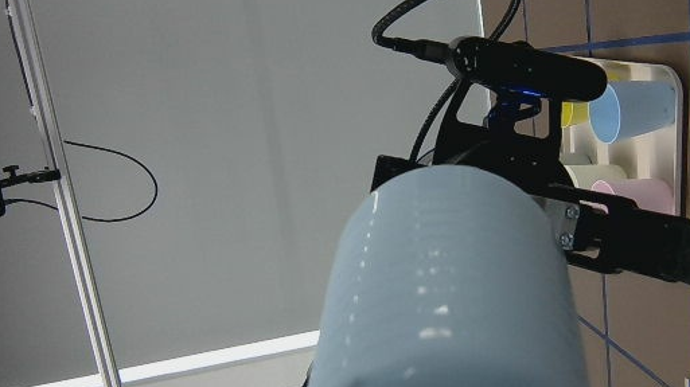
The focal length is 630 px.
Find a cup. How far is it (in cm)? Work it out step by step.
Location: (634, 109)
Edges: (590, 118), (676, 94)
Apparent span = sqrt((676 - 590)^2 + (118 - 94)^2) = 89 px
Actual span ≈ 10.3 cm
Distance from the camera = focal length * actual span / apparent span = 630 * 10.3 / 89 = 72.9 cm
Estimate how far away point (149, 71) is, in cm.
215.0
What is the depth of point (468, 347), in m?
0.11
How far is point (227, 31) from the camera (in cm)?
216.3
